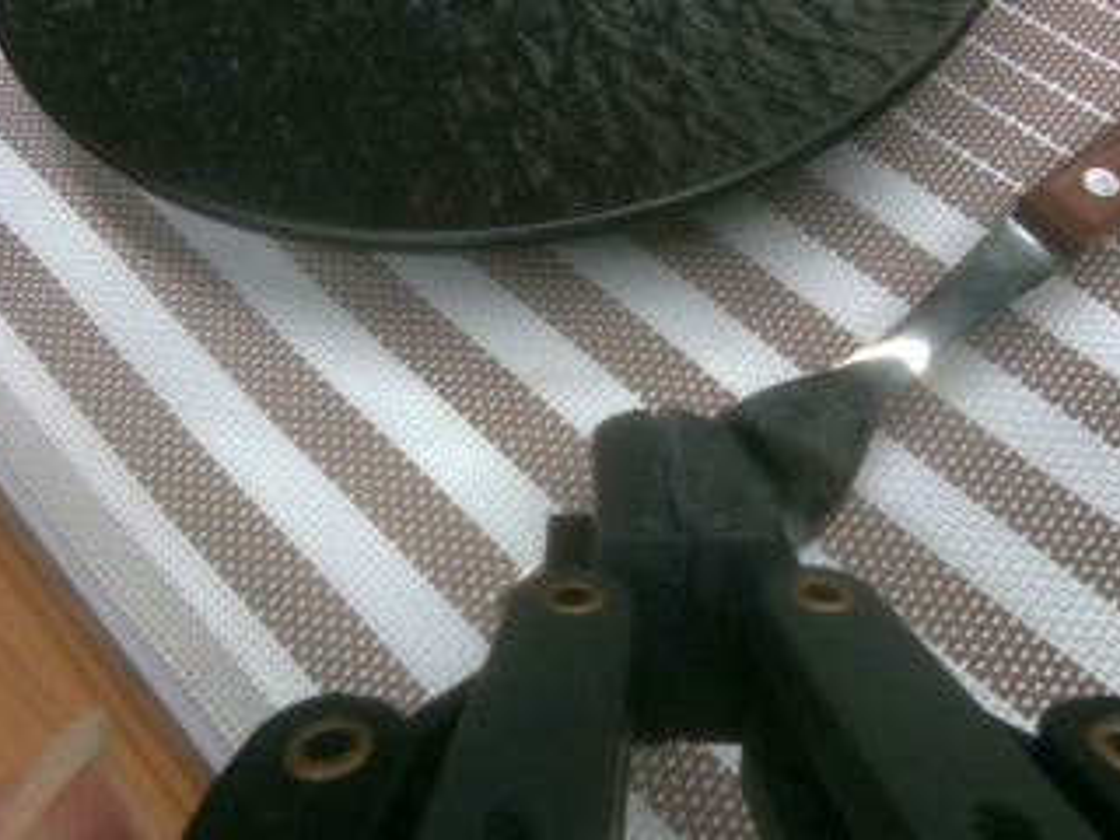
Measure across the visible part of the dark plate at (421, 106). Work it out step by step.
True span ≈ 13.7 cm
Edges: (57, 124), (859, 124)
Span in pixels = 859 - 57 = 802 px
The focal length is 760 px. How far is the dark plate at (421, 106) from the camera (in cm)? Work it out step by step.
Depth = focal length · true span / span in pixels = 760 · 13.7 / 802 = 13.0 cm
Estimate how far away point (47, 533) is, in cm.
12.5
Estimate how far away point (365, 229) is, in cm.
11.9
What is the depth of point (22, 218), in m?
0.15
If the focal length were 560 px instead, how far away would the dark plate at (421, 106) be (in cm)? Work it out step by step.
Depth = focal length · true span / span in pixels = 560 · 13.7 / 802 = 9.6 cm
